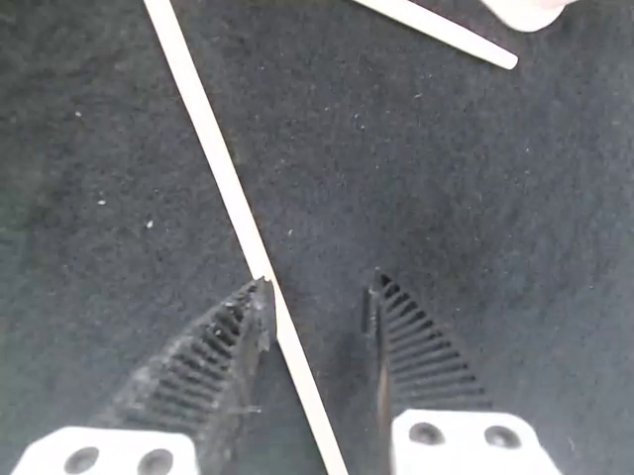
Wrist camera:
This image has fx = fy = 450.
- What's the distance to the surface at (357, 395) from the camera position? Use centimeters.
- 14.2 centimeters.
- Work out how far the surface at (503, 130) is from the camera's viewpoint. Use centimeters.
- 15.5 centimeters.
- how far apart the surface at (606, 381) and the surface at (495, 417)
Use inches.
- 5.3 inches.
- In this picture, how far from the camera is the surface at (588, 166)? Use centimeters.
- 16.9 centimeters.
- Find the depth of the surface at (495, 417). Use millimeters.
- 78 millimeters.
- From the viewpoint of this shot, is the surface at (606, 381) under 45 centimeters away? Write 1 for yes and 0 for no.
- 1
